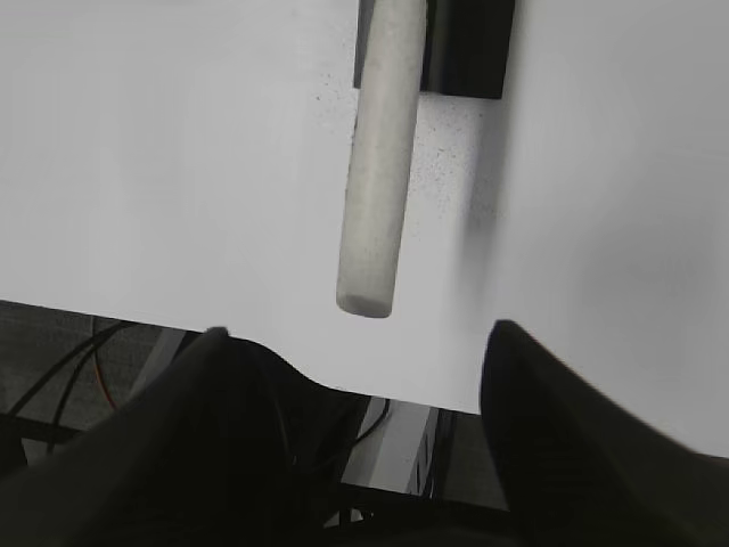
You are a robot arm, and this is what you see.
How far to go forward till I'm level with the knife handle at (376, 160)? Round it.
6 centimetres
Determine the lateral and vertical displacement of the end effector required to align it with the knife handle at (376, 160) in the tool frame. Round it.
1 centimetre right, 3 centimetres up
